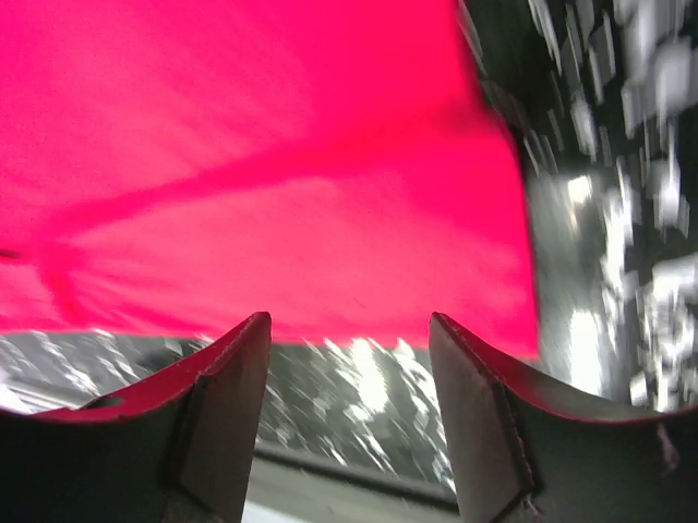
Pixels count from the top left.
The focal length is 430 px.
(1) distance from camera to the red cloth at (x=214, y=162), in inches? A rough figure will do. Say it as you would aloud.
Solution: nine inches
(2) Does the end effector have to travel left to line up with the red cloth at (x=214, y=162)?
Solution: yes
